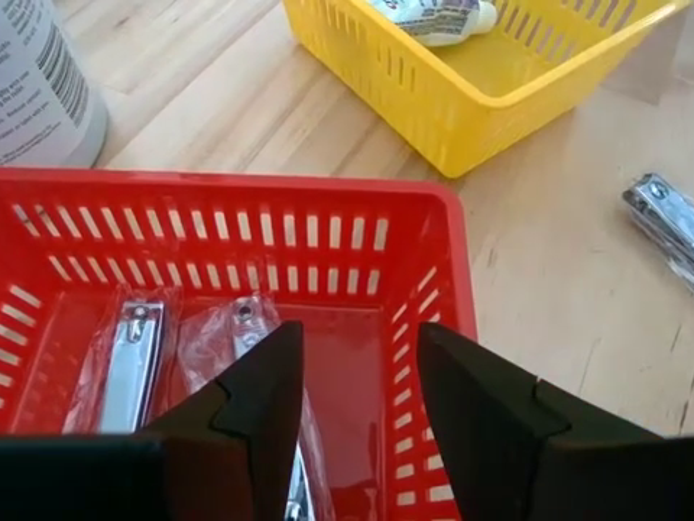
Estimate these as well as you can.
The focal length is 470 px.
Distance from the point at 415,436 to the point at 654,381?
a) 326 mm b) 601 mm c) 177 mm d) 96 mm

d) 96 mm

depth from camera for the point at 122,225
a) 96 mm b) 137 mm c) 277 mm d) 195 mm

b) 137 mm

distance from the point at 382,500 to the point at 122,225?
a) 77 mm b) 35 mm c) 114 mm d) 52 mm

c) 114 mm

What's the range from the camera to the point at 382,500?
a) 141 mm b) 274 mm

a) 141 mm

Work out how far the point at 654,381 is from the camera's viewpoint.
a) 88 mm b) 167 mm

b) 167 mm

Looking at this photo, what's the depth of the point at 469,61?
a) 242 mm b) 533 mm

a) 242 mm

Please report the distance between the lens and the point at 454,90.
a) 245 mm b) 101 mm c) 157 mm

c) 157 mm

